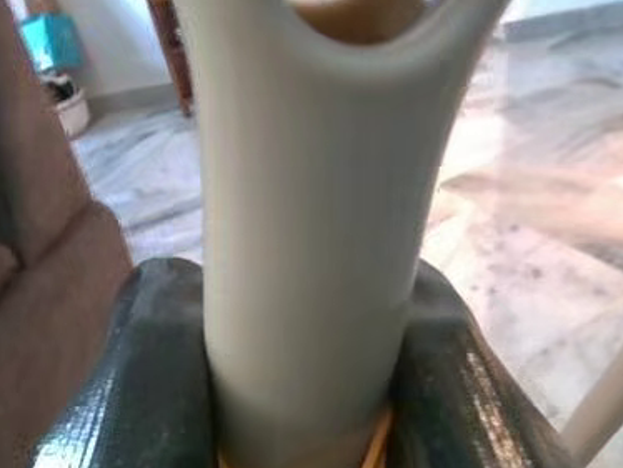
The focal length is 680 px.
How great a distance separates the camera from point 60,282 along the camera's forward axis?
914mm

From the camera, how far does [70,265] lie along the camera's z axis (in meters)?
0.938

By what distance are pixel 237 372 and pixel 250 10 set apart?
0.042 meters

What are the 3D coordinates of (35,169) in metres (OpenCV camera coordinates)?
(-0.380, -0.090, 0.902)

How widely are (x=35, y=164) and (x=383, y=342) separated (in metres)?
0.927

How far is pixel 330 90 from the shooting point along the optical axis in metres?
0.081

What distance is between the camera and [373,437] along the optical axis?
7.1 cm

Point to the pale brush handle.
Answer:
[310, 263]

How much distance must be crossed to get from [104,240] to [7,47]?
0.311 m

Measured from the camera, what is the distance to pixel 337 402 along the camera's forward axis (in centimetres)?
6.6

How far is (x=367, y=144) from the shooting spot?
8.1 cm

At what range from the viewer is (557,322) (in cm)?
126.3

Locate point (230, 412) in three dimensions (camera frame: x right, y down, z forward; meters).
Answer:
(-0.008, 0.018, 0.068)

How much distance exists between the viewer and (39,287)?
880mm
